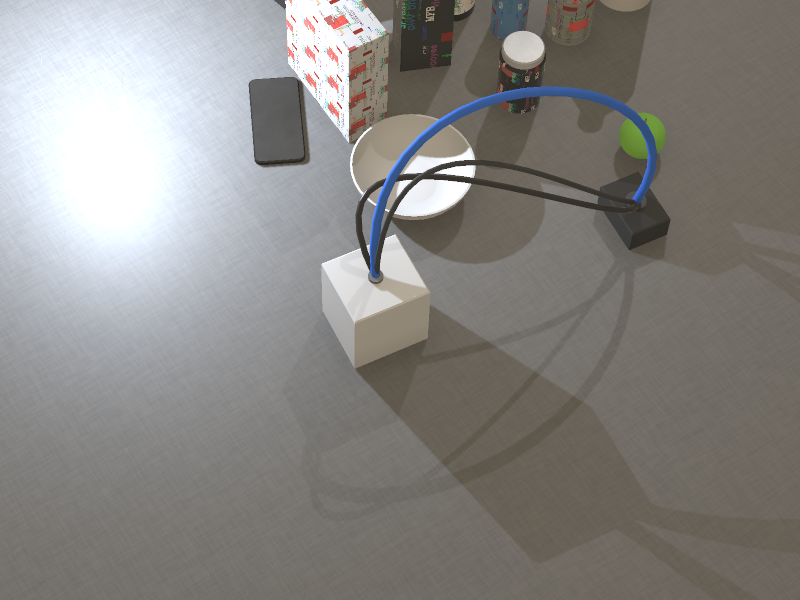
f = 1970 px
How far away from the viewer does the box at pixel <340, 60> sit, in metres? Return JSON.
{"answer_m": 2.65}
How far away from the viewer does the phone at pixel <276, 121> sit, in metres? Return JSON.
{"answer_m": 2.78}
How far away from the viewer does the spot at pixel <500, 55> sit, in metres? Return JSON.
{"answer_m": 2.74}
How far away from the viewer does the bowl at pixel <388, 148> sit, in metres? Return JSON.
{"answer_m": 2.76}
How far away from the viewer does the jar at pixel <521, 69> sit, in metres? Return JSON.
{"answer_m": 2.73}
